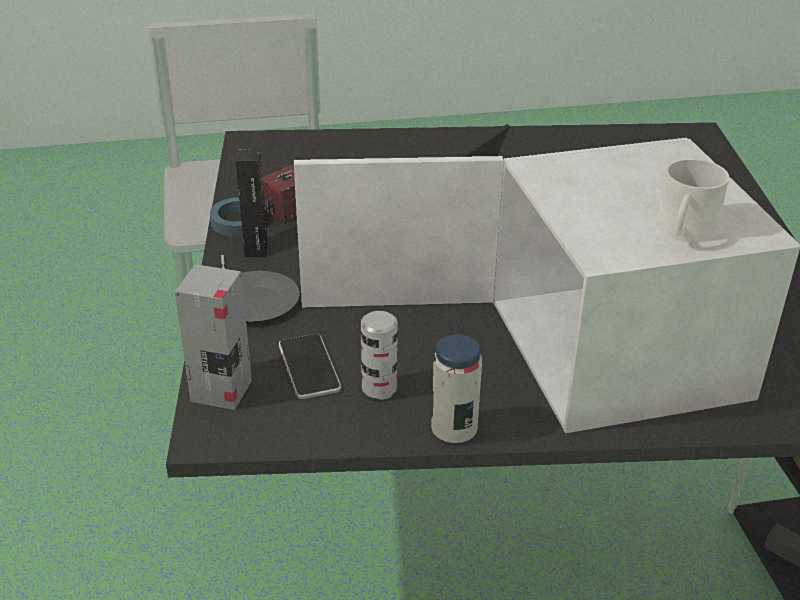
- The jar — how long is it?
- About 0.16 m.
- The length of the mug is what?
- About 0.12 m.
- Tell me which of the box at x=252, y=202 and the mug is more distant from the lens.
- The box.
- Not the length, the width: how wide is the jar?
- About 0.06 m.
